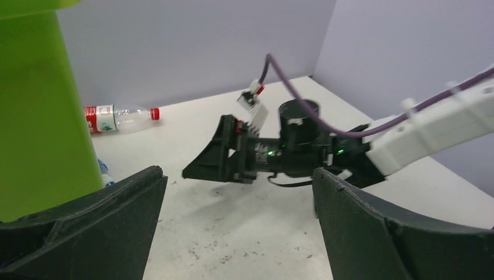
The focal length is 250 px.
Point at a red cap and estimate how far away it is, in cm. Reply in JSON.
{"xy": [155, 110], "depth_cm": 64.2}
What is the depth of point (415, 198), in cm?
57.8
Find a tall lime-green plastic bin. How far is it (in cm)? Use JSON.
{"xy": [50, 174], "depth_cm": 28.0}
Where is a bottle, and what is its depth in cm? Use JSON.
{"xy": [110, 118], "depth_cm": 58.6}
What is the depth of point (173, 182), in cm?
52.9
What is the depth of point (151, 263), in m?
0.403
